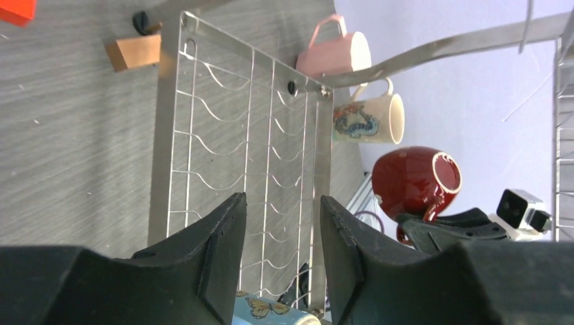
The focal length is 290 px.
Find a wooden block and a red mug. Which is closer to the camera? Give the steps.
Wooden block: at (132, 52), depth ≈ 26.3 cm
Red mug: at (417, 177), depth ≈ 37.3 cm
Depths: 26.3 < 37.3
Closer to the camera: wooden block
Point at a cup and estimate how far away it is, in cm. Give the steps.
Location: (336, 57)
Opposite edges: (306, 50), (366, 38)
Size in pixels = sqrt((366 - 306)^2 + (50 - 38)^2) = 61 px
Real size ≈ 9.8 cm
Distance from the camera = focal length * real size / size in pixels = 290 * 9.8 / 61 = 46.6 cm
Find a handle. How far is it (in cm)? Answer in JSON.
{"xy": [336, 17], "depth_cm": 44.4}
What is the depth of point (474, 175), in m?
0.678
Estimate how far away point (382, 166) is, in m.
0.410
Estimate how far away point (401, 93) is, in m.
0.680
